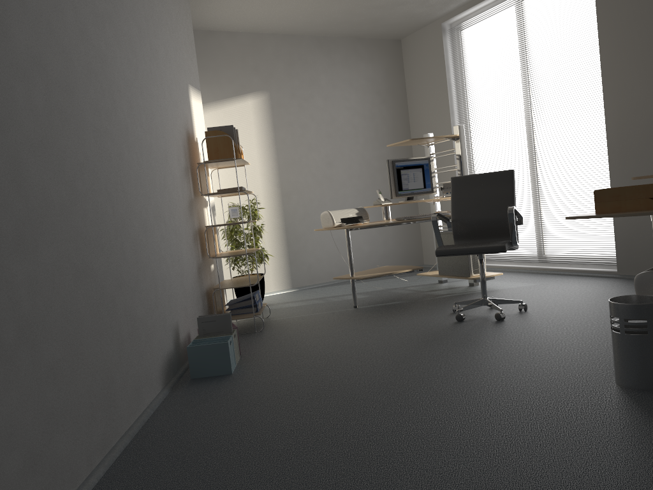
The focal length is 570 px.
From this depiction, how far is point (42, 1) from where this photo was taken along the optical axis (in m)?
2.15

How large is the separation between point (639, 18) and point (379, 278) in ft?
12.2

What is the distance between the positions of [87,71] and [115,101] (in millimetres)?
328

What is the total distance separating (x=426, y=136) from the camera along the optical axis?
19.2 feet

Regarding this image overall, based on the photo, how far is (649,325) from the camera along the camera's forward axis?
234cm

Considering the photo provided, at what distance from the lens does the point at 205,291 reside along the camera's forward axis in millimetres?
4495

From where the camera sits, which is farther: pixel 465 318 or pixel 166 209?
pixel 465 318

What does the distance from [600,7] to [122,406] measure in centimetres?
492

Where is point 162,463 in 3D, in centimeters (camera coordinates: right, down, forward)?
(-63, 84, 218)

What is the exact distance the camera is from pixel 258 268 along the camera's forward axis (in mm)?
6456

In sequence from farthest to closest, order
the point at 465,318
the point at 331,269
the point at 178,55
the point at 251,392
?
the point at 331,269, the point at 178,55, the point at 465,318, the point at 251,392

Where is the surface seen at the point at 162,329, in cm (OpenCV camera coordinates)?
(-93, 48, 323)

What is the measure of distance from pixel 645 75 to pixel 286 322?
359 cm

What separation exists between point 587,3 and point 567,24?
23 centimetres

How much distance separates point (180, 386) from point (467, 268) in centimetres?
298

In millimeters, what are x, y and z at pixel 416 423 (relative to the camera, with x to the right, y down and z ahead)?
(364, 723, 2295)

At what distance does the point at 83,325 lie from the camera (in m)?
2.18

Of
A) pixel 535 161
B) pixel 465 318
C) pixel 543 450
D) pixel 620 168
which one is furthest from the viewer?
pixel 535 161

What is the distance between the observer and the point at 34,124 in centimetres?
197

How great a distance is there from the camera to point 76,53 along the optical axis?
2425 millimetres

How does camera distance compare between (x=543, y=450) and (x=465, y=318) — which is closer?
(x=543, y=450)

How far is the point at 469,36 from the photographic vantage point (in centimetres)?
639

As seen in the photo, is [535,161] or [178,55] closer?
[178,55]
